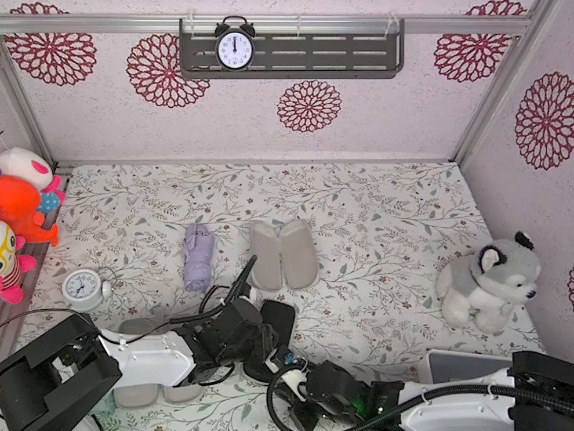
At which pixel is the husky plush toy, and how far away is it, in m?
(479, 290), 0.860 m
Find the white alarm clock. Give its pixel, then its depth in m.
(83, 289), 0.946 m
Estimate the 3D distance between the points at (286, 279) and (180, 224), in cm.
30.6
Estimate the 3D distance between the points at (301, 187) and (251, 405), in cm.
58.0
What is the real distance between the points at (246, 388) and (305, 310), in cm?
21.3
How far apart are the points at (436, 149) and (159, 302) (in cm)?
89.8
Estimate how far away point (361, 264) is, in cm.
103.3
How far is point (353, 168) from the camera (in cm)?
123.9
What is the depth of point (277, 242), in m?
1.065
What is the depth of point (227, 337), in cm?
68.2
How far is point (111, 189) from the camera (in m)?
1.182
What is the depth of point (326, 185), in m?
1.194
